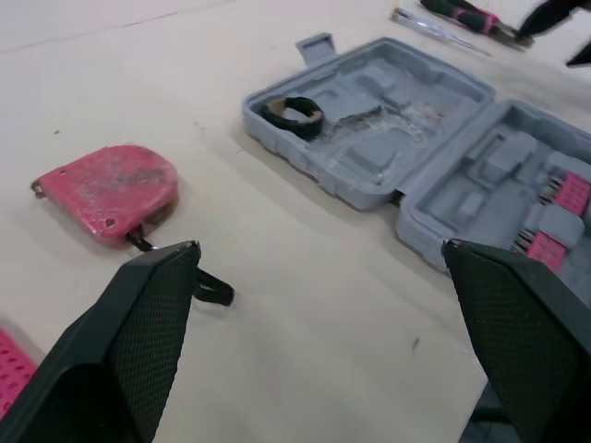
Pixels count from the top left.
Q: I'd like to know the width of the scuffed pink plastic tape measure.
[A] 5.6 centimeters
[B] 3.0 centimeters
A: A
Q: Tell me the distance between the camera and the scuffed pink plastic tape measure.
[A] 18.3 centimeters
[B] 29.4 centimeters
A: A
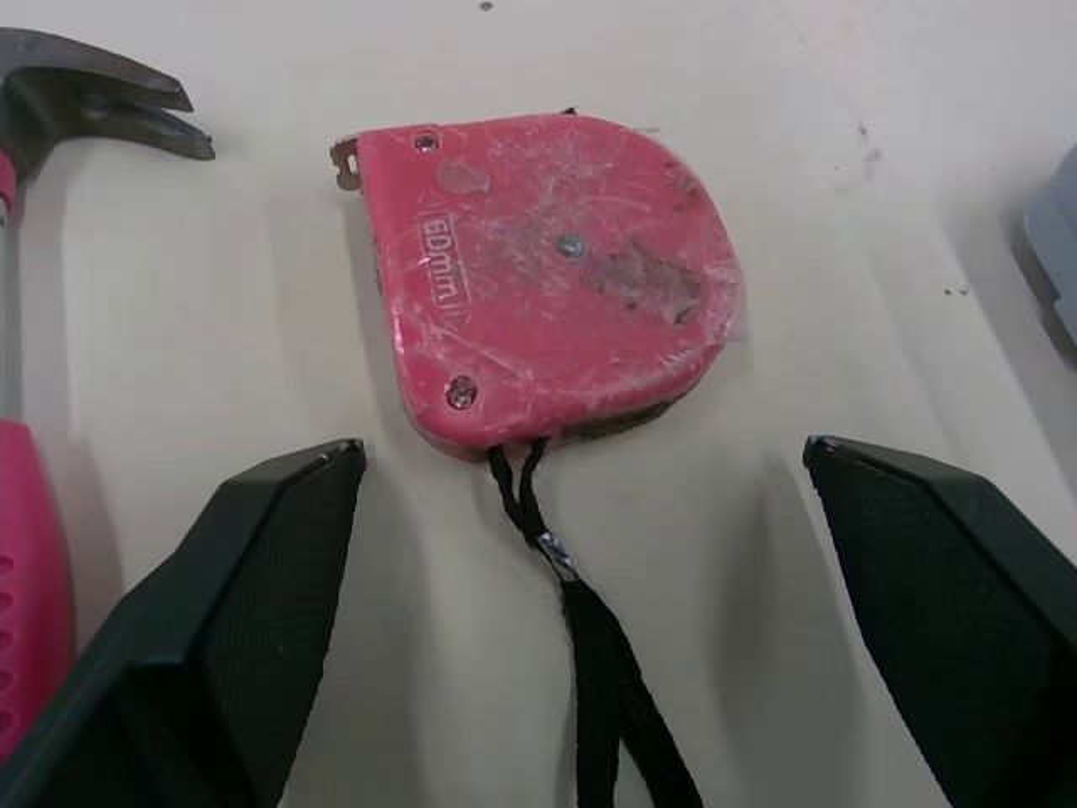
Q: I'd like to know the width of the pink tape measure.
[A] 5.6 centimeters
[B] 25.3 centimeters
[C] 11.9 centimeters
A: A
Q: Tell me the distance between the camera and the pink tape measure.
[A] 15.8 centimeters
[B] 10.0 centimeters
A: B
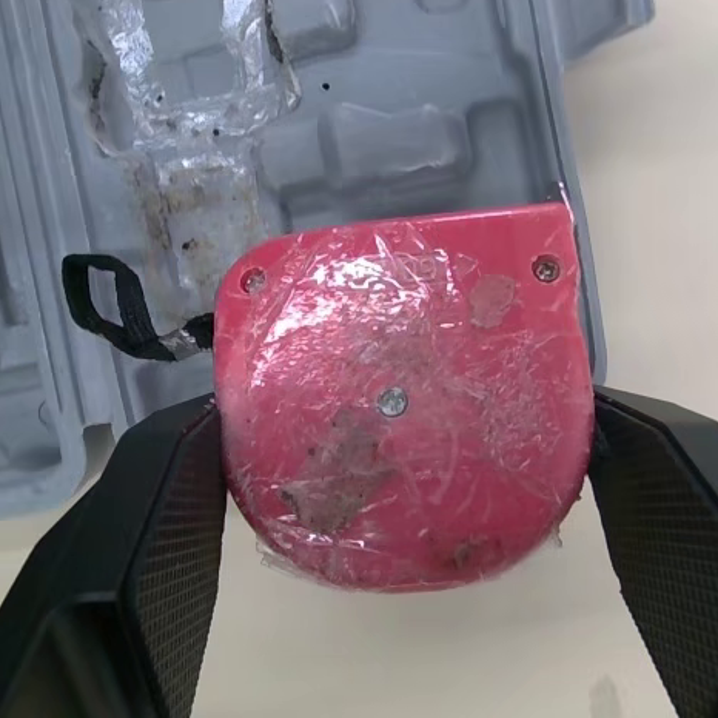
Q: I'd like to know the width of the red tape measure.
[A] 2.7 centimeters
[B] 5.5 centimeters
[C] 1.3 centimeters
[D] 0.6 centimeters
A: B
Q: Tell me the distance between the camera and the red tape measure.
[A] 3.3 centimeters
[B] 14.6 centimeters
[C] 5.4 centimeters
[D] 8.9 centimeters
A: D
